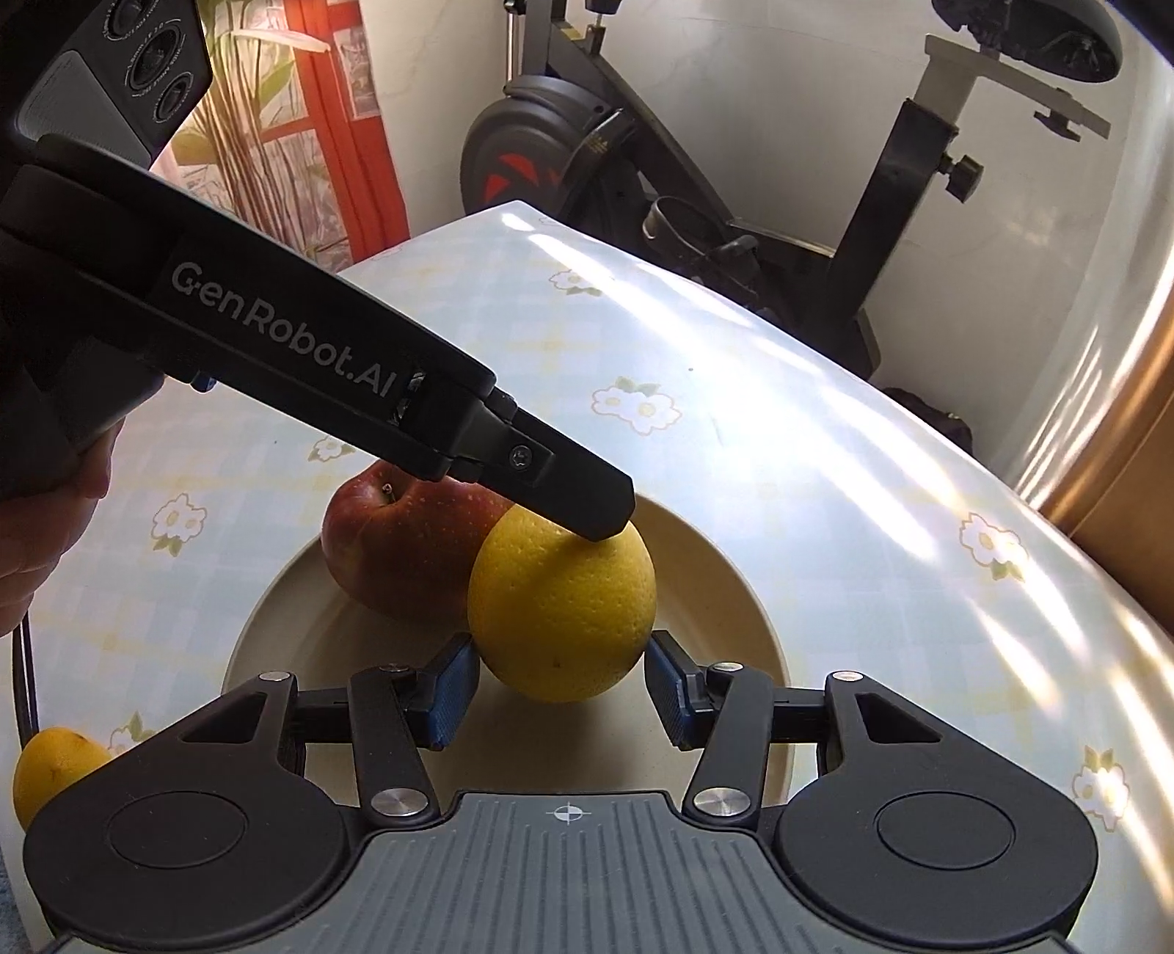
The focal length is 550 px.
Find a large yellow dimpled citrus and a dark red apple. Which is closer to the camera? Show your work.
Large yellow dimpled citrus: pixel (560, 607), depth ≈ 11.7 cm
Dark red apple: pixel (401, 541), depth ≈ 16.3 cm
Compare the depths: 11.7 < 16.3
Closer to the camera: large yellow dimpled citrus
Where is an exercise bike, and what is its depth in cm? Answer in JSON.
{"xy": [572, 144], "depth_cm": 70.6}
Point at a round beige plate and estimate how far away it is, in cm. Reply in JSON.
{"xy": [605, 743], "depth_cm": 17.2}
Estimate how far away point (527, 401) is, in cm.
28.6
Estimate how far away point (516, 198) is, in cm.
87.8
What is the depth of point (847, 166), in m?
0.671
